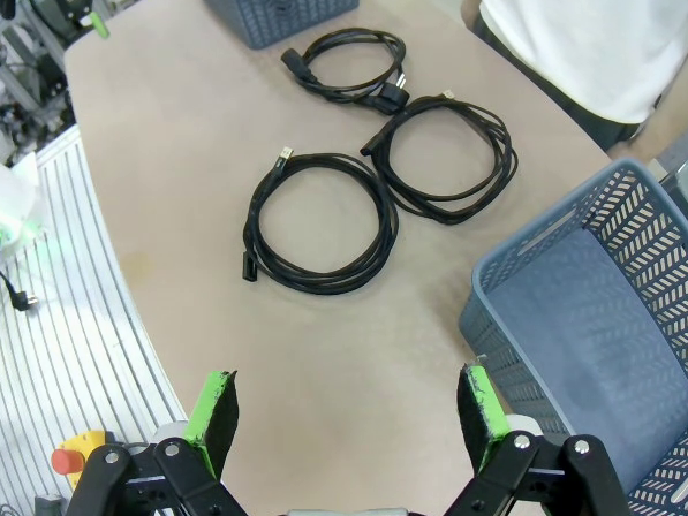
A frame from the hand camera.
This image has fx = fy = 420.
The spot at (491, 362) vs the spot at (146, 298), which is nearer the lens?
The spot at (491, 362)

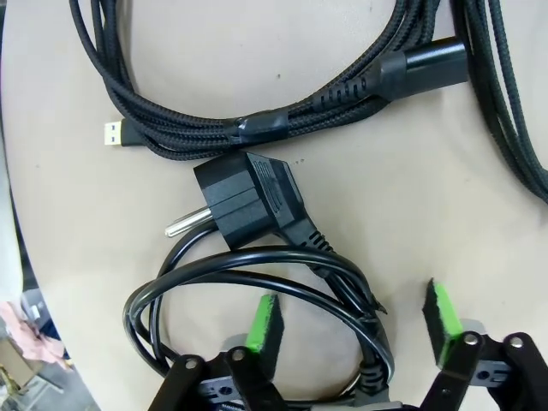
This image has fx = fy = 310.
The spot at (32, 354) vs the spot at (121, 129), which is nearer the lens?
The spot at (121, 129)

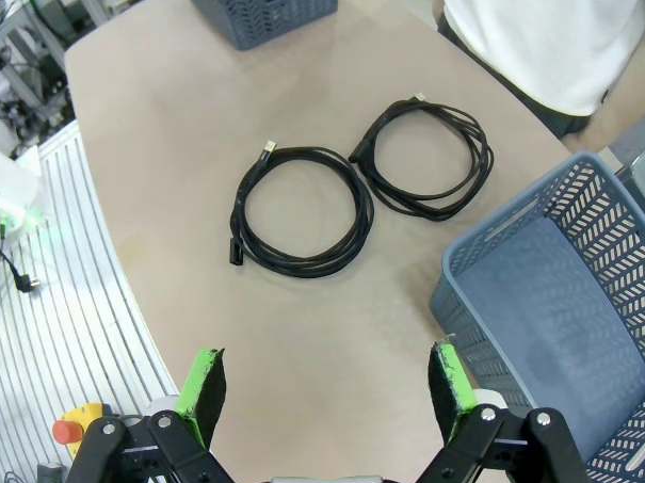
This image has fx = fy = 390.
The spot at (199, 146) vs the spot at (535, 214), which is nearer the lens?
The spot at (535, 214)

